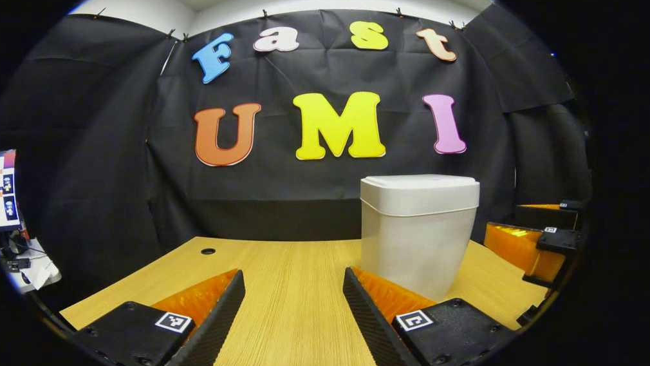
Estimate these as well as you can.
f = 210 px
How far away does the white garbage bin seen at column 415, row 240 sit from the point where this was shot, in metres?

0.28

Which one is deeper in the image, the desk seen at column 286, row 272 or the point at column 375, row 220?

desk seen at column 286, row 272

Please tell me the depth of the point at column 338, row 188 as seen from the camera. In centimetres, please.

73

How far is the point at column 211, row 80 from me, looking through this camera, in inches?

27

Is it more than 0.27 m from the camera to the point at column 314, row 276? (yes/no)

yes

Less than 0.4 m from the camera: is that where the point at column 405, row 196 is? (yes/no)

yes

